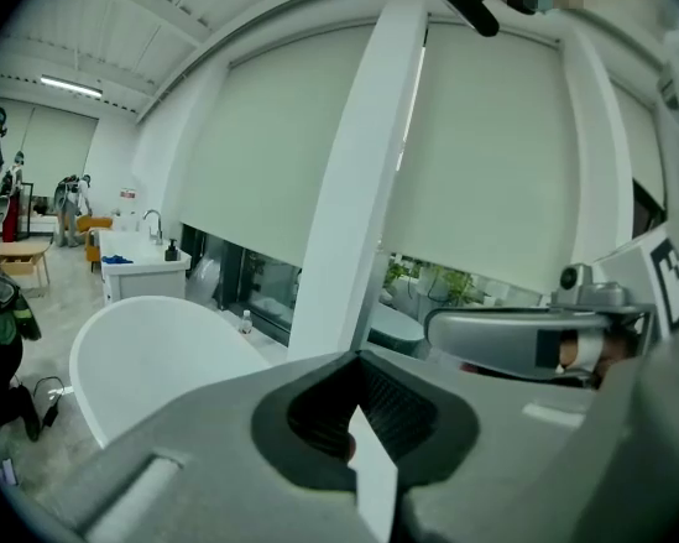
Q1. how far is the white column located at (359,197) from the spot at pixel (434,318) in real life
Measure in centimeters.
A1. My estimate is 55.1 cm.

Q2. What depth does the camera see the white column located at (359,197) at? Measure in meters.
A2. Roughly 0.586 m from the viewpoint.

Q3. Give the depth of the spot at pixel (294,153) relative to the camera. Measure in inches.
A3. I'd estimate 33.3 in.

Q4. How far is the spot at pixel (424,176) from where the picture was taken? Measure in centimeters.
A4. It's about 63.0 cm away.

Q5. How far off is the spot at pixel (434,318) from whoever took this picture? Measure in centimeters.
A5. About 10.9 cm.

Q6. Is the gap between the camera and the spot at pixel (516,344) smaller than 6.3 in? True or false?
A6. True.

